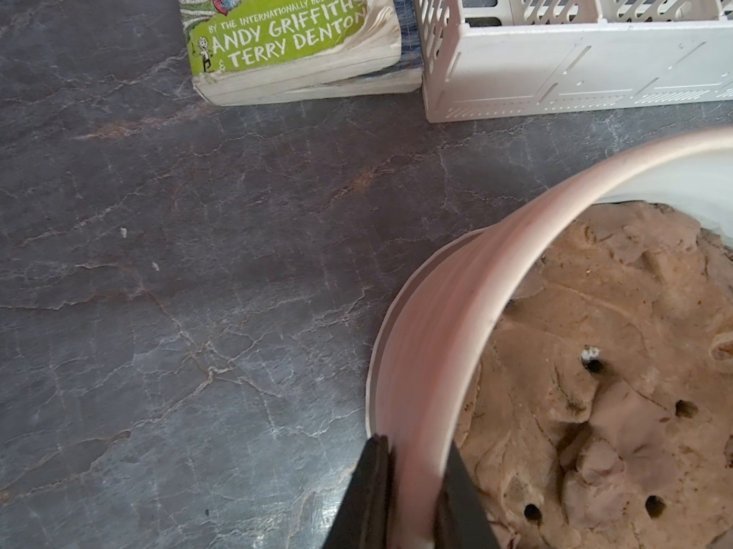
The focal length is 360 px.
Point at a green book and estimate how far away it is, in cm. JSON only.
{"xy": [286, 4], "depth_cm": 22.1}
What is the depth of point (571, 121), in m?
0.287
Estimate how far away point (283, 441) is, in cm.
22.5
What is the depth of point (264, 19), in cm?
21.9
